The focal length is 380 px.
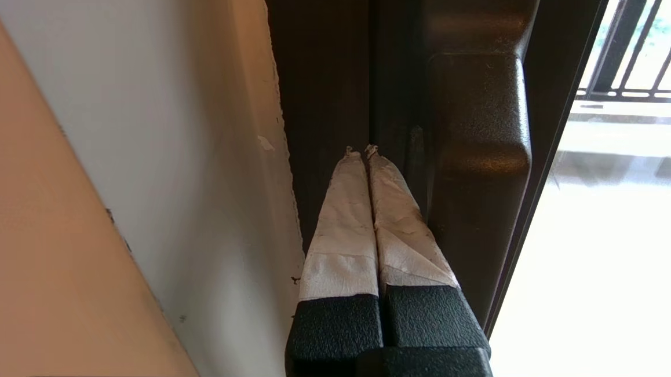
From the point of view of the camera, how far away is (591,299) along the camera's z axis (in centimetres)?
120.6

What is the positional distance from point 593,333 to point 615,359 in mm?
81

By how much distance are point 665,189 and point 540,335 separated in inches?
37.59

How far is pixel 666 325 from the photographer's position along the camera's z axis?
1.131 metres

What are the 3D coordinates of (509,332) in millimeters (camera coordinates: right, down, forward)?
(534, 440, 1136)

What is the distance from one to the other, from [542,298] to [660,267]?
0.451m

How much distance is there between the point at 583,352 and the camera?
108.4cm

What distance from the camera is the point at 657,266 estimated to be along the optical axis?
1278 millimetres

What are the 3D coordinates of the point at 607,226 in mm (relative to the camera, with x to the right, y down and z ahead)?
(1039, 146, 1409)

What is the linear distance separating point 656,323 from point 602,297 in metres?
0.146

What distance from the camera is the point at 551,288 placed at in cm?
124.7

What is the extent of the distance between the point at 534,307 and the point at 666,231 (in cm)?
66.1

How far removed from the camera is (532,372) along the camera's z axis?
1020mm

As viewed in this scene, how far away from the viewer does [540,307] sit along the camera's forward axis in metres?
1.196

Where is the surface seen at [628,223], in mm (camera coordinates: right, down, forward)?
(1126, 134, 1417)

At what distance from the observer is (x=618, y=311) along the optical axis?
1.171 meters

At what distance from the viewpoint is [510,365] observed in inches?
41.71

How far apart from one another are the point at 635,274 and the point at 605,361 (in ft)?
1.241
